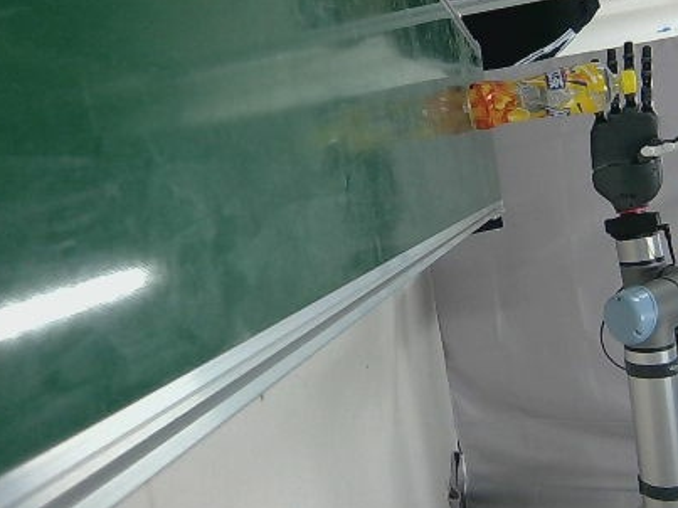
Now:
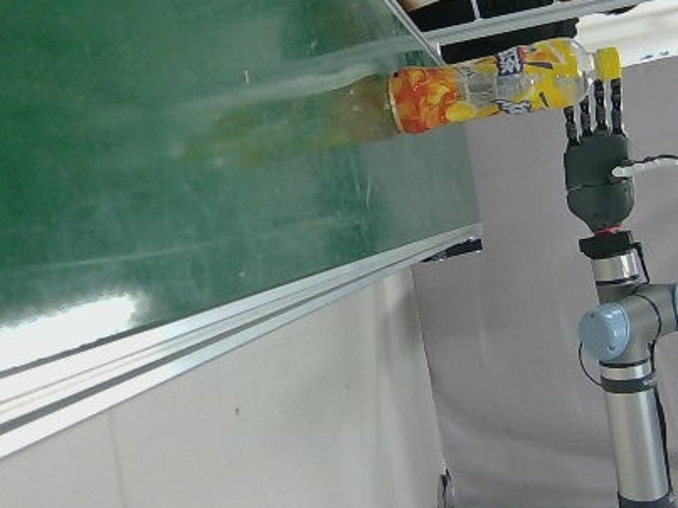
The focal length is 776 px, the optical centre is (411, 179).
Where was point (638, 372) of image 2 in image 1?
[664, 357]
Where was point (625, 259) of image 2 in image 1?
[650, 241]
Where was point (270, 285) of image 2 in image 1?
[326, 290]
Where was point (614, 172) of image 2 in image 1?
[643, 151]
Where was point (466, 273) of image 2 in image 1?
[483, 250]
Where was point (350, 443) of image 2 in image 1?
[370, 424]
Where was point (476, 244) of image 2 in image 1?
[497, 223]
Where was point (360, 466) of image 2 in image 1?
[379, 448]
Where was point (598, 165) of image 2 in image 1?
[626, 144]
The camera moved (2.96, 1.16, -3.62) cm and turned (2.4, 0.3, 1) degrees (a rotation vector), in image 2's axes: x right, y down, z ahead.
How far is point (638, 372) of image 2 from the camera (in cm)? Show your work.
In image 1: (664, 357)
Lens distortion: small
Without the rotation = (664, 357) rotated by (-2.4, -0.3, -1) degrees = (666, 387)
Parallax in x = 666 − 638 = 28 px
Pixels from centre = 666 − 411 = 255 px
Depth = (focal length × move right − pixels from centre × move ahead) ÷ parallax = (776 × 2.96 − 255 × (-3.62)) ÷ 28 = (2296.96 − (-923.1)) ÷ 28 = 3220.06 ÷ 28 = 115.0 cm
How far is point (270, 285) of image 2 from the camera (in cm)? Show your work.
In image 1: (326, 290)
Lens distortion: small
Without the rotation = (326, 290) rotated by (-2.4, -0.3, -1) degrees = (324, 325)
Parallax in x = 324 − 270 = 54 px
Pixels from centre = 324 − 411 = -87 px
Depth = (focal length × move right − pixels from centre × move ahead) ÷ parallax = (776 × 2.96 − (-87) × (-3.62)) ÷ 54 = (2296.96 − 314.94) ÷ 54 = 1982.02 ÷ 54 = 36.7 cm
